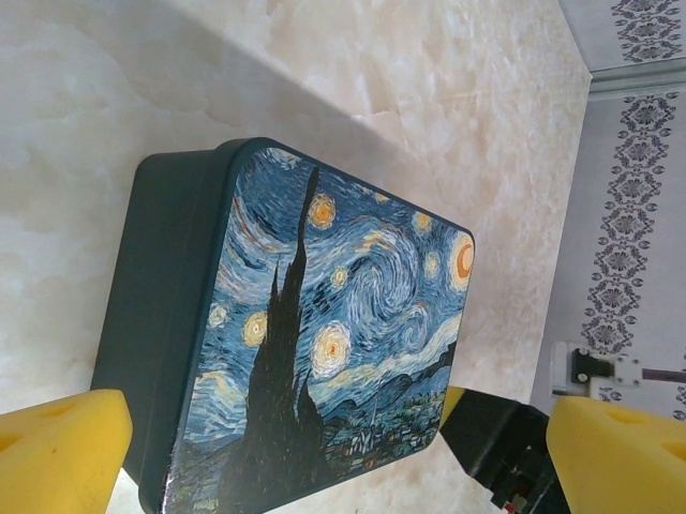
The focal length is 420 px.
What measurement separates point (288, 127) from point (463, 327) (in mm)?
292

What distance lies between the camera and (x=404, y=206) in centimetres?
18.9

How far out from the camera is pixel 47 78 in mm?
148

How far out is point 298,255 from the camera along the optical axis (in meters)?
0.146

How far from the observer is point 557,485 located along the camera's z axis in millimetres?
264

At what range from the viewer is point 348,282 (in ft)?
0.551

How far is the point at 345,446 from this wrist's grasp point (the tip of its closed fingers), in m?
0.099

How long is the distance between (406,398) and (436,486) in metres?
0.283

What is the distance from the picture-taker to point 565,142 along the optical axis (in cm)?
60.1

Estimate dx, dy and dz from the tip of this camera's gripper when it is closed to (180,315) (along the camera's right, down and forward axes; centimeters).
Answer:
(-4.8, -1.8, 3.4)

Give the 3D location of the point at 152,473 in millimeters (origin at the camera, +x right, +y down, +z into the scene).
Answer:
(-54, 63, 123)

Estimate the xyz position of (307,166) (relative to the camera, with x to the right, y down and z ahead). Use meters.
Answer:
(-0.010, -0.032, 0.143)

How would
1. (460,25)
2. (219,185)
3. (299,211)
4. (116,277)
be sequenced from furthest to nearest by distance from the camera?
(460,25)
(116,277)
(299,211)
(219,185)

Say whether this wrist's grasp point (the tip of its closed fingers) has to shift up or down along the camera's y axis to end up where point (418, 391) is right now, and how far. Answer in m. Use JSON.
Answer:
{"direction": "down", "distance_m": 0.035}

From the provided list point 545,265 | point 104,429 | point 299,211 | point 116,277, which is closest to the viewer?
point 104,429

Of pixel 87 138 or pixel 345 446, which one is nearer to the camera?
pixel 87 138

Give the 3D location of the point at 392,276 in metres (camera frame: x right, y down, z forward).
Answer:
(0.025, 0.007, 0.189)

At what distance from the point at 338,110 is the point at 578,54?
0.523 metres

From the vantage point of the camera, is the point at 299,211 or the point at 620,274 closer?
the point at 299,211

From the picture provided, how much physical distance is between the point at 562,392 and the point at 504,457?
0.064 m

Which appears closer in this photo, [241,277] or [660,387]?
[241,277]

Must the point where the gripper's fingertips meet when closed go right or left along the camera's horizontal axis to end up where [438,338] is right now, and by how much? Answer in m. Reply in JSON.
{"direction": "right", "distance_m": 0.056}

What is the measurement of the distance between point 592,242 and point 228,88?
685 mm

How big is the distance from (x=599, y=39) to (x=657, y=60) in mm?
110

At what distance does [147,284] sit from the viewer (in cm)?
14.8

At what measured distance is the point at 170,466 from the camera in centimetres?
12.1

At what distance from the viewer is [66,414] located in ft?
0.255
